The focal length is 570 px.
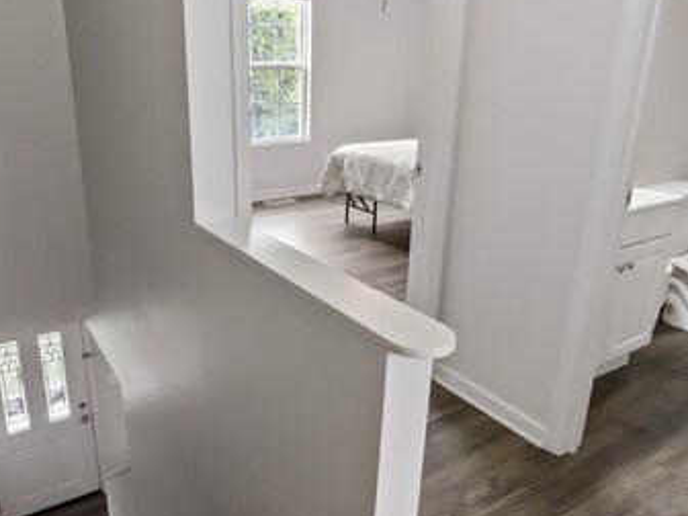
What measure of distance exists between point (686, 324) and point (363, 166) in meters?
2.49

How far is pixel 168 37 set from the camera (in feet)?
5.28

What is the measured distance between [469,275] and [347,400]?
1.36m

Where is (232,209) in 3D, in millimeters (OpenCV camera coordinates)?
(-351, -150, 1722)

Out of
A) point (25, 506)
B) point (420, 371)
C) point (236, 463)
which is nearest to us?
point (420, 371)

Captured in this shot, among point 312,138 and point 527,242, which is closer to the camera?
point 527,242

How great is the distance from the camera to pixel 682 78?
3146 mm

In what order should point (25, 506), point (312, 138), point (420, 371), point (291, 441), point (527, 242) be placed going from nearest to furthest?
point (420, 371) → point (291, 441) → point (527, 242) → point (25, 506) → point (312, 138)

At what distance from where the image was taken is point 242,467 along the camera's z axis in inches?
67.5

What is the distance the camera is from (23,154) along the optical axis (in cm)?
303

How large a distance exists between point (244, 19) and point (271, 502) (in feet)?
4.43

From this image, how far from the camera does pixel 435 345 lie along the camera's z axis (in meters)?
0.97

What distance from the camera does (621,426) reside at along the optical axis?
7.71 ft

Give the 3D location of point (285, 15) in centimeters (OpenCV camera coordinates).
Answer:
(-60, -240, 551)

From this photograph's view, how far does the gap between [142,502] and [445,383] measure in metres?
1.88

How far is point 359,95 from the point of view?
621 centimetres

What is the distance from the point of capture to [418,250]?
8.21 ft

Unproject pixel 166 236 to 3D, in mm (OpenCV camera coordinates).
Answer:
(-645, -78, 1989)

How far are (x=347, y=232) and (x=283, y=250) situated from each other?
11.3ft

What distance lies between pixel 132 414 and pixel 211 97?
2.08 meters

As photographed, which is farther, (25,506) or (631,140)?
(25,506)

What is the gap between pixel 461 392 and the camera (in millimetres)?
2477
